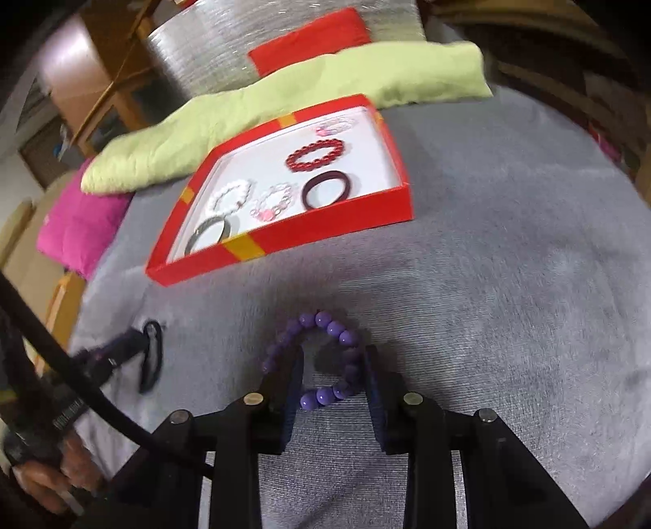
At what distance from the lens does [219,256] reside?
7.62 inches

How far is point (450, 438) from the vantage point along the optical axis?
0.202ft

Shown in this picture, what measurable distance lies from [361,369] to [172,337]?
166mm

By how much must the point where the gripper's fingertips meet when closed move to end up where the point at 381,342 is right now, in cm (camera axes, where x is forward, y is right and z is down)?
(0.0, 2.7, -0.7)

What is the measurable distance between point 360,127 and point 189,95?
0.959m

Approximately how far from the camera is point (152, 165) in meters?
0.347

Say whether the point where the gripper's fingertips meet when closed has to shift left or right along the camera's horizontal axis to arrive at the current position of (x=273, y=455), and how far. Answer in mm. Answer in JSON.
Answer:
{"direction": "left", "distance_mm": 32}

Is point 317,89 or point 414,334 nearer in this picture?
point 414,334

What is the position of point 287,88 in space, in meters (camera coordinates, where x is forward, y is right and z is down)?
(0.323, -0.073, -0.337)

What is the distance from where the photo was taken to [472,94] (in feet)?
0.885

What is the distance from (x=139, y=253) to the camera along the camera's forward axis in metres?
0.309

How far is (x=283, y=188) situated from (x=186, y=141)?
28.7cm

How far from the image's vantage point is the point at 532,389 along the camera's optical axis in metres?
0.088

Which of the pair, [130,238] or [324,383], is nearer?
[324,383]

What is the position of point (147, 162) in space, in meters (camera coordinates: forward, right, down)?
(0.342, -0.353, -0.239)

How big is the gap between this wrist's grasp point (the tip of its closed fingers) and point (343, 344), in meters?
0.009

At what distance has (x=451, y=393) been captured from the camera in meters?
0.103

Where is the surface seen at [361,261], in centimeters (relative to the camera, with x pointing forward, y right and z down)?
(16.3, 2.0, -1.7)

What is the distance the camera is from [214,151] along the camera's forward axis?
349 mm

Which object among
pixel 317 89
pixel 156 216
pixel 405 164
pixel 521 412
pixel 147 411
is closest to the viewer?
pixel 521 412

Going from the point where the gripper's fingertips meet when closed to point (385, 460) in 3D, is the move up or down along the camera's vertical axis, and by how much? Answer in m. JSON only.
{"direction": "down", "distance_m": 0.047}

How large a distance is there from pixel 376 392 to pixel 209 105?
0.574 m

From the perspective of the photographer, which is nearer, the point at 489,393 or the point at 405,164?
the point at 489,393

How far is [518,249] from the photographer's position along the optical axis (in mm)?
130

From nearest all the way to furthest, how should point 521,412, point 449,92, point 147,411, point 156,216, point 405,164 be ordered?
1. point 521,412
2. point 147,411
3. point 405,164
4. point 449,92
5. point 156,216

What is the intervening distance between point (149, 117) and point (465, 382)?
3.856 ft

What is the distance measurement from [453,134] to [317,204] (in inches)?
7.58
